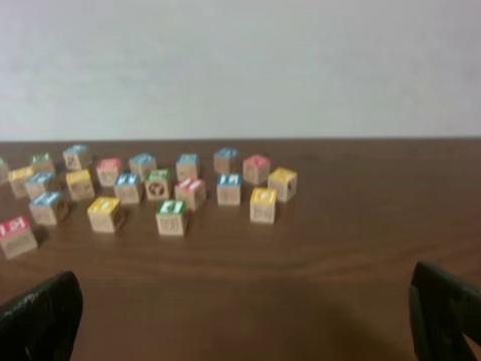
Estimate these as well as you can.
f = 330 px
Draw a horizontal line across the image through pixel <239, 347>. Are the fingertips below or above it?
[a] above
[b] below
[a] above
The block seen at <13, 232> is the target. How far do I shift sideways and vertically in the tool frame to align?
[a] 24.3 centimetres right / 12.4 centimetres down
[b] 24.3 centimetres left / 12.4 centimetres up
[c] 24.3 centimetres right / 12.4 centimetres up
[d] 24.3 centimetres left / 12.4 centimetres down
[d] 24.3 centimetres left / 12.4 centimetres down
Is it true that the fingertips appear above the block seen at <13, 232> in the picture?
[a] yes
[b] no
[b] no
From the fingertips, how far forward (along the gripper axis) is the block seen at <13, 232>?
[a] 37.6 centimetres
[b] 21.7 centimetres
[b] 21.7 centimetres
